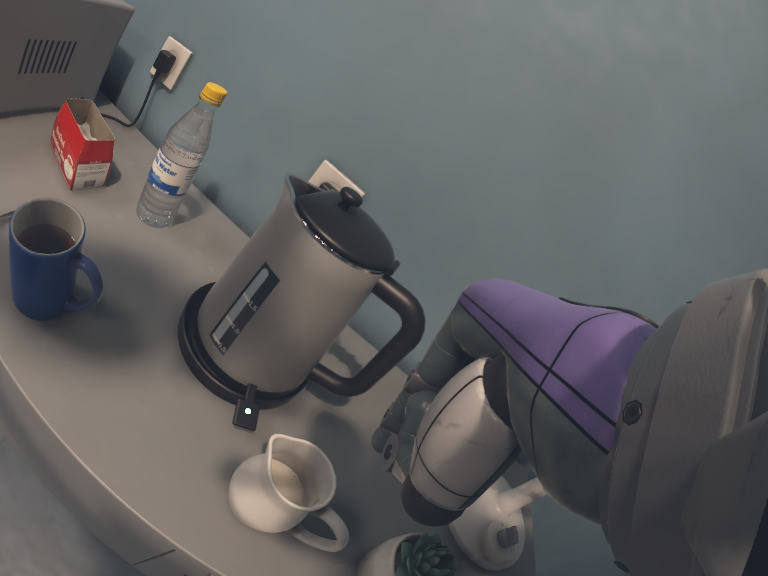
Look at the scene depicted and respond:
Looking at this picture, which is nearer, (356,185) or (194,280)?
(194,280)

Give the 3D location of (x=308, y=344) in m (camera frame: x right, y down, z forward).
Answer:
(-0.073, 0.054, 0.332)

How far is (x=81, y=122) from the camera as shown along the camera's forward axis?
38.0cm

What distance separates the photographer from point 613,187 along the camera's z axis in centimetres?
44.7

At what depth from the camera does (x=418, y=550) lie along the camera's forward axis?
274 millimetres

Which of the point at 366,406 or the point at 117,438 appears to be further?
the point at 366,406

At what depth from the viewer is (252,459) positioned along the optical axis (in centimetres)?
26.5

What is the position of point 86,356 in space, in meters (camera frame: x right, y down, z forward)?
(-0.291, 0.067, 0.254)

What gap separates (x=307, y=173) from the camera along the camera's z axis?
0.536 metres

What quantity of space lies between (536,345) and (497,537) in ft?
1.639

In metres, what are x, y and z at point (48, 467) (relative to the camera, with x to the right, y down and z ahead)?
(-0.520, 0.278, 0.317)

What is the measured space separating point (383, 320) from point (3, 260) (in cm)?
57.4

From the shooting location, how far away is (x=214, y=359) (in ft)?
1.098

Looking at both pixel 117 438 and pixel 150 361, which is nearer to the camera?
pixel 117 438

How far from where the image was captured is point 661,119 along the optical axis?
15.14 inches

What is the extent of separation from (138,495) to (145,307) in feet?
0.704

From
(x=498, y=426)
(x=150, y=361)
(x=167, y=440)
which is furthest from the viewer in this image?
(x=150, y=361)

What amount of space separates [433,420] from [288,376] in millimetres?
292

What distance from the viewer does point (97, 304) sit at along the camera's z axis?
297 mm

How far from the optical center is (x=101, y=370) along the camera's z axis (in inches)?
10.21

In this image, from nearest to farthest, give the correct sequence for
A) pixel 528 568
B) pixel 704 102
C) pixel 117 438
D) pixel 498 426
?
1. pixel 498 426
2. pixel 117 438
3. pixel 704 102
4. pixel 528 568

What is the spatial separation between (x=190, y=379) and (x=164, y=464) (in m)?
0.104

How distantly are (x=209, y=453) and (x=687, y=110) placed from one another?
796 mm
